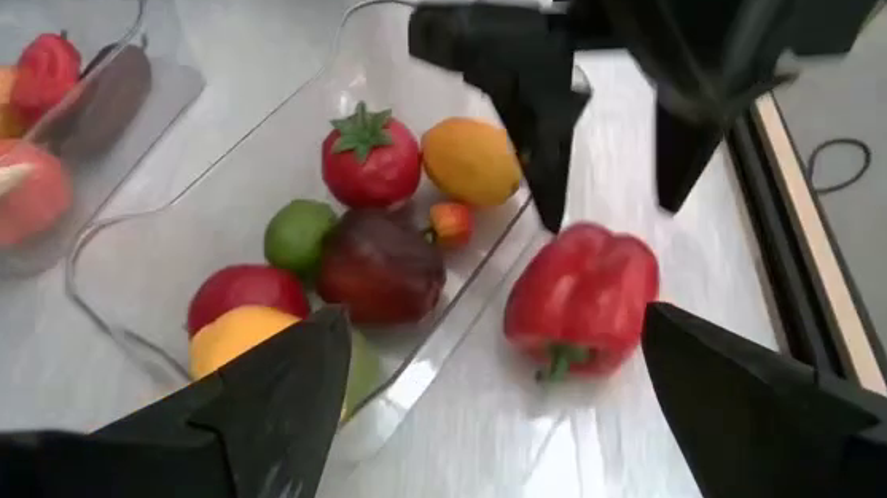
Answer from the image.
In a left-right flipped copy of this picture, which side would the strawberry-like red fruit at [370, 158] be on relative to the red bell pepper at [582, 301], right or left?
Right.
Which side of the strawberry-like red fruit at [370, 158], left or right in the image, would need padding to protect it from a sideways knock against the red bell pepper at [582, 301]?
Right.
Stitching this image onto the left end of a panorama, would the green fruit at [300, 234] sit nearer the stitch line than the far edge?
No.
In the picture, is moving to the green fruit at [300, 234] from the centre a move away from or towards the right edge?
Away from.
